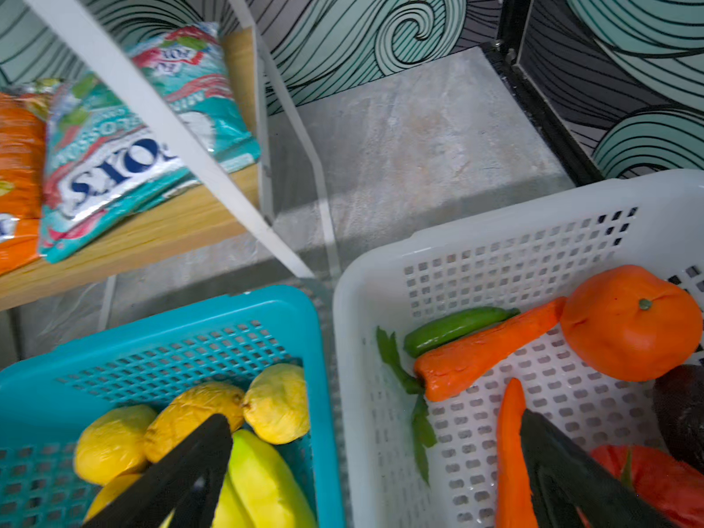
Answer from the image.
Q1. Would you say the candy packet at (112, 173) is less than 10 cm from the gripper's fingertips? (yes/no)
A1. No

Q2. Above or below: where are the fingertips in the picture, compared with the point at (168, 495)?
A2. Above

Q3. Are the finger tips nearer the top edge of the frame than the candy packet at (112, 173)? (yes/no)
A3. No

